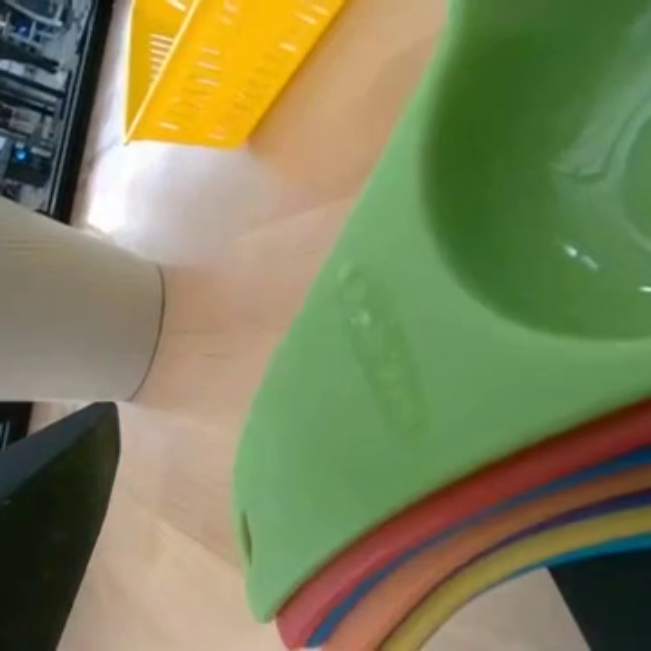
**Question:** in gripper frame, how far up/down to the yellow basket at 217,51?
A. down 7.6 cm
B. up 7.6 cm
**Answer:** B

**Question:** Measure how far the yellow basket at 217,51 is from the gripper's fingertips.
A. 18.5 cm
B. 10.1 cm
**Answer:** A

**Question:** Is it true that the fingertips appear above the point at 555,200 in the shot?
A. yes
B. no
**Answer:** B

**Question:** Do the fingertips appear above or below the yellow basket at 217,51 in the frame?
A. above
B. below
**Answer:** B

